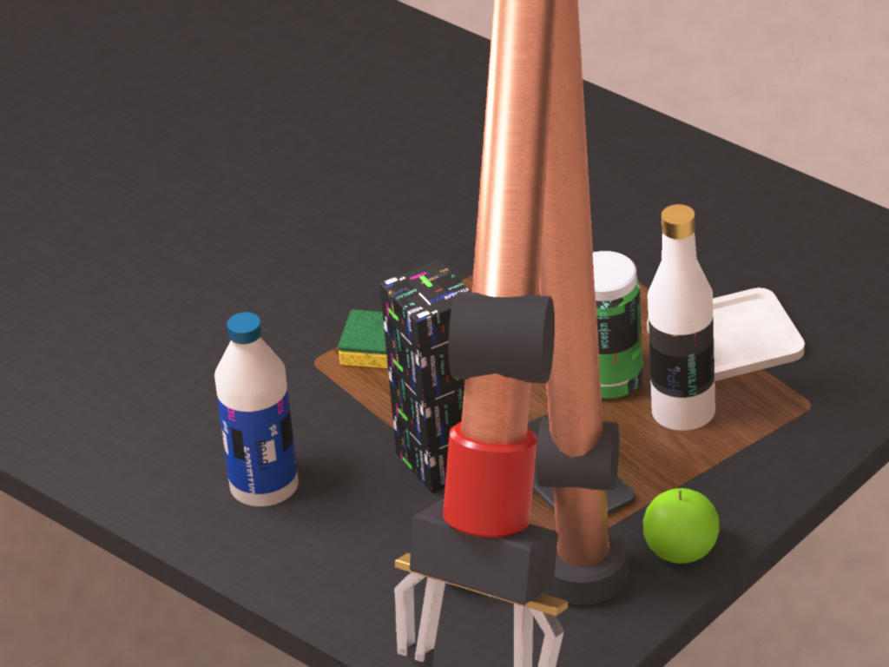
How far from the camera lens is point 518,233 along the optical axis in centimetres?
244.3

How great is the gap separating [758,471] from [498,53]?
0.843 metres

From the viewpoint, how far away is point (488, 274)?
242.9 cm

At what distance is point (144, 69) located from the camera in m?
3.844

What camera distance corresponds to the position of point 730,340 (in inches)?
134.13

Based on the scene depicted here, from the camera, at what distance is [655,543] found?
123.74 inches

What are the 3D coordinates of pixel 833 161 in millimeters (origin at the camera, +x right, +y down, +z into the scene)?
(535, -237, 4857)

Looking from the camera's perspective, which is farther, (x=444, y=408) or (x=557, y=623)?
(x=444, y=408)

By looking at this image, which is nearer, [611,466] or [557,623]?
[557,623]

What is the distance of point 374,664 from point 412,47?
963 mm

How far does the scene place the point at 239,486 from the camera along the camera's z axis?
3.261 metres

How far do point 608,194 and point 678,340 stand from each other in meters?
0.398

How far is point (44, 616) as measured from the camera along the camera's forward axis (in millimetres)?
4239

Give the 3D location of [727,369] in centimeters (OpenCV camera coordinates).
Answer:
(27.0, 3.4, 336.2)

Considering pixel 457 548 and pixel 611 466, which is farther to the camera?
pixel 611 466

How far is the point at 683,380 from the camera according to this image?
10.742ft

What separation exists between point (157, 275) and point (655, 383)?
0.559 metres
